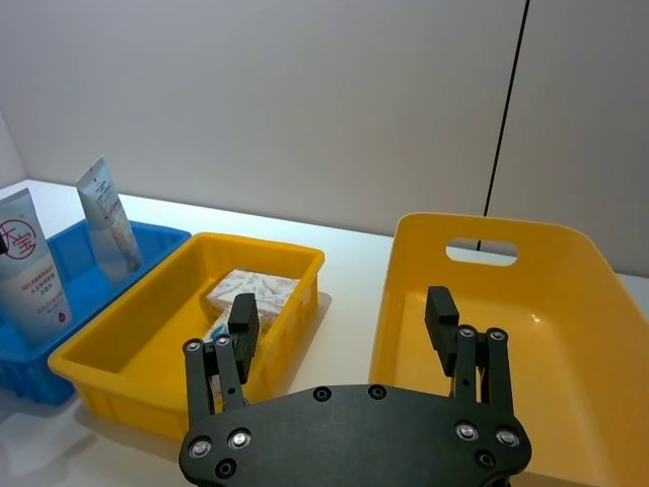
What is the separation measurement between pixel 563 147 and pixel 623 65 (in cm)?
10.6

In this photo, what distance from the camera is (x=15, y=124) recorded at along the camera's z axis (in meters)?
0.779

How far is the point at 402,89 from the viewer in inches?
21.33

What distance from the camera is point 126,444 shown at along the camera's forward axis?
0.344 m

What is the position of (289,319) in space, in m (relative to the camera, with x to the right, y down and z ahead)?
(-0.035, 0.073, 0.383)

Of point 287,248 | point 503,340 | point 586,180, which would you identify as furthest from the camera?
point 586,180

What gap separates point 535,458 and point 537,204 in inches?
13.80

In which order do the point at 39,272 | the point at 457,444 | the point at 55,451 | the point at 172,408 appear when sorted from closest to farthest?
1. the point at 457,444
2. the point at 172,408
3. the point at 55,451
4. the point at 39,272

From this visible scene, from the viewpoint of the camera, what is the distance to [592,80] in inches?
18.57

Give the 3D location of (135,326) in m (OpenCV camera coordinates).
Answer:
(-0.202, 0.088, 0.419)

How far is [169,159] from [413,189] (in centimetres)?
43.3

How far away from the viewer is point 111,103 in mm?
691

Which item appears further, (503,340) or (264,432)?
(503,340)

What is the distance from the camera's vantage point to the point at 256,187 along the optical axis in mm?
692

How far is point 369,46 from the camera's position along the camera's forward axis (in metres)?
0.525

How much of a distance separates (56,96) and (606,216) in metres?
0.924

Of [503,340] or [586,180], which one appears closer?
[503,340]

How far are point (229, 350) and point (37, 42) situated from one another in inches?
31.33

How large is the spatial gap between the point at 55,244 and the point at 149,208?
245 millimetres

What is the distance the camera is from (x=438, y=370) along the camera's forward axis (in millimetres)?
421

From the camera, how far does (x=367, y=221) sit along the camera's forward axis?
2.166 feet

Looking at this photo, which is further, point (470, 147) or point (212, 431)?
point (470, 147)

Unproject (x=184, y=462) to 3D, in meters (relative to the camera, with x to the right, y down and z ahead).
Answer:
(-0.037, 0.057, 0.102)
